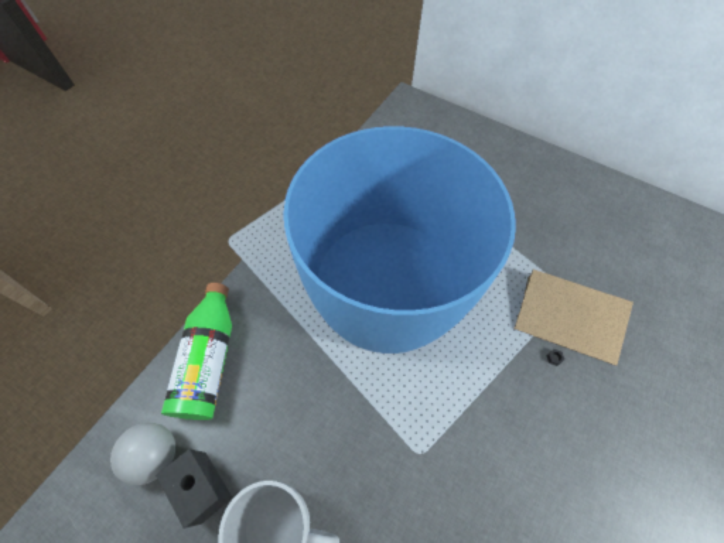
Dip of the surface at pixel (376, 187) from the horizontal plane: 84°
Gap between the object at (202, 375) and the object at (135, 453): 1.1 cm
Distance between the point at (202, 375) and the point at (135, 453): 10.4 cm
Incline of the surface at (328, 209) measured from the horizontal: 84°
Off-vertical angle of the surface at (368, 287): 90°
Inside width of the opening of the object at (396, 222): 24.8 cm
